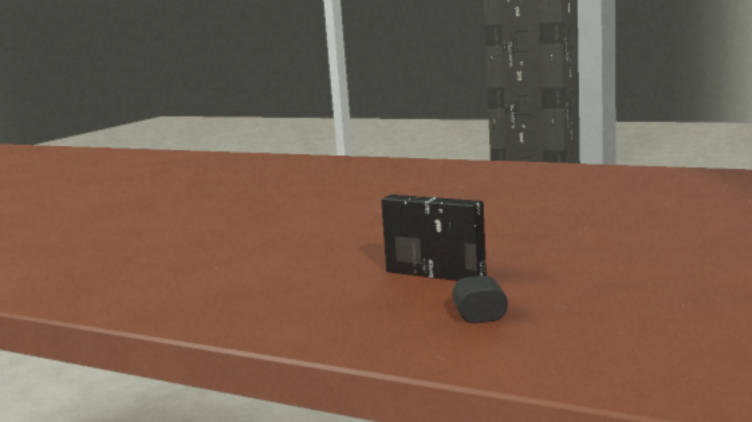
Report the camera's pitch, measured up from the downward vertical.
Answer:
76°
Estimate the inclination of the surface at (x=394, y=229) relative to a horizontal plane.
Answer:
90°
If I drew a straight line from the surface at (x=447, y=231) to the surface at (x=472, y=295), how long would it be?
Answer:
4 inches
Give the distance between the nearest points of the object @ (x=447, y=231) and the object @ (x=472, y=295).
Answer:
1 inch
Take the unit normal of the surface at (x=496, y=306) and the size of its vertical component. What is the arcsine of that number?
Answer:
0°
